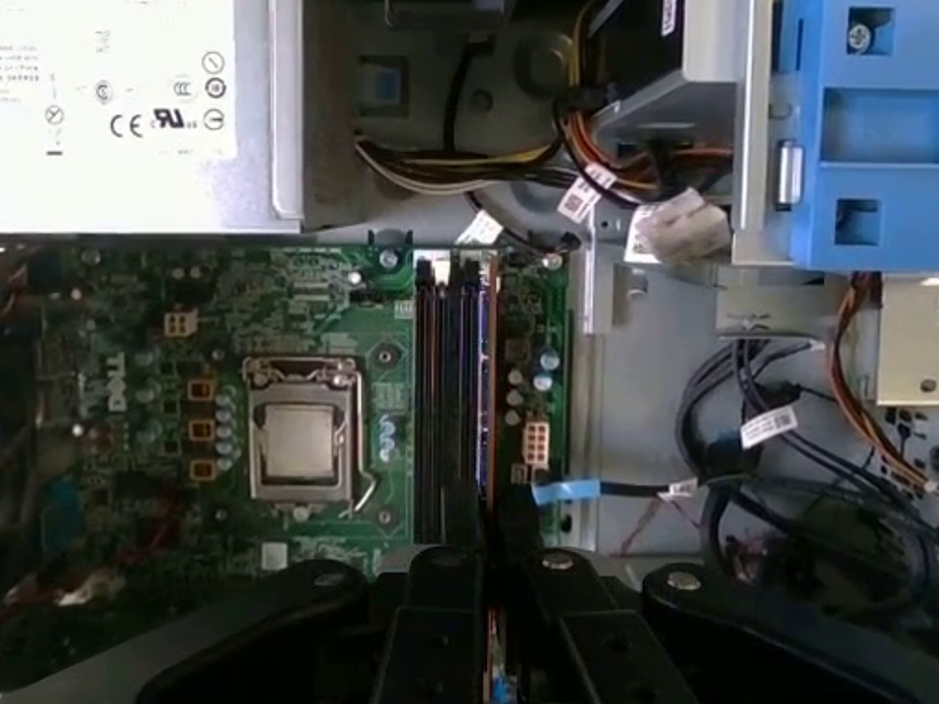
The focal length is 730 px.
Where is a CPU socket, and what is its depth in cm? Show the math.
Position in the image: (302, 399)
Endpoints: (302, 358), (302, 502)
Span in the image = 502 - 358 = 144 px
Real span ≈ 6.6 cm
Distance from the camera = focal length * real span / span in the image = 730 * 6.6 / 144 = 33.5 cm
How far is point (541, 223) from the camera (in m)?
0.33
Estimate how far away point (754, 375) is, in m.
0.35
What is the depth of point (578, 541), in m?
0.35
